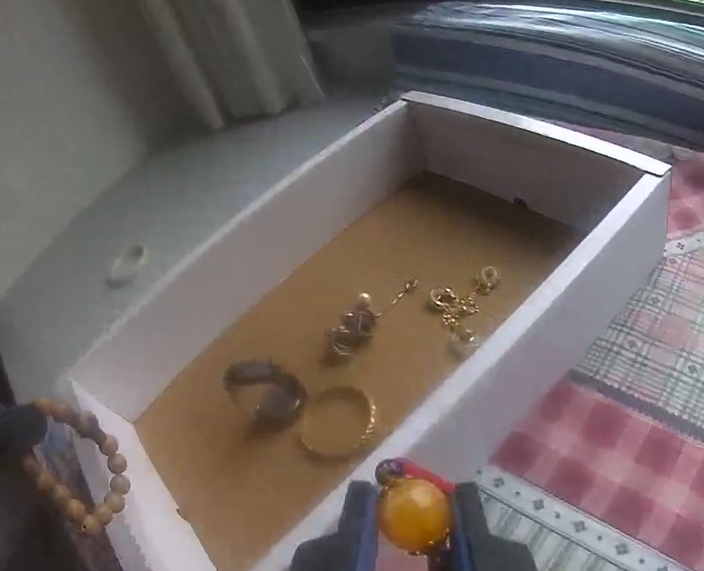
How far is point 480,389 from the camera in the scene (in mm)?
289

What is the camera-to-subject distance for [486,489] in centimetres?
32.8

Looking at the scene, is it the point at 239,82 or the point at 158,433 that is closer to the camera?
the point at 158,433

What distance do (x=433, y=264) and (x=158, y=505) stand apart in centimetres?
33.0

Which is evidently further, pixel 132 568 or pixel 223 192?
pixel 223 192

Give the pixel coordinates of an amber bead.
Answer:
(416, 515)

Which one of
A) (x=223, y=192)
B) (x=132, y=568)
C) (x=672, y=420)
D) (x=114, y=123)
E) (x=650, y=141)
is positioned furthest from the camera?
(x=114, y=123)

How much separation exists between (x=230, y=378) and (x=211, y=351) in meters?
0.138

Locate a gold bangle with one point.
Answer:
(337,423)

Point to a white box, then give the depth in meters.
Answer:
[268, 215], 0.508 meters

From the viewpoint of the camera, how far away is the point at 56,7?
2.640 ft

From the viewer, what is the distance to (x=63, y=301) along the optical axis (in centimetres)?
77.2

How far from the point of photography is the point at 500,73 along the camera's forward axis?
2.108 ft

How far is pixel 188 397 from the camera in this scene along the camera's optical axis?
1.605 ft

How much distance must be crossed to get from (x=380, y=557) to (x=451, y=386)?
0.455 ft

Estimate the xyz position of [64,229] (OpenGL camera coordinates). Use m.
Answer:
(-0.618, 0.138, -0.990)

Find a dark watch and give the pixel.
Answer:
(264, 396)

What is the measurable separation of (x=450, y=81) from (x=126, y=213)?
0.597m

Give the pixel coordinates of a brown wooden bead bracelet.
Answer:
(87, 476)

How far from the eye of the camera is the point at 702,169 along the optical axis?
1.456 feet

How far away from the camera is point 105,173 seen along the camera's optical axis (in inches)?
40.44

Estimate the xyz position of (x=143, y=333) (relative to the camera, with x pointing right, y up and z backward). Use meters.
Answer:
(-0.202, -0.041, -0.472)

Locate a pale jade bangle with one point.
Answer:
(129, 265)
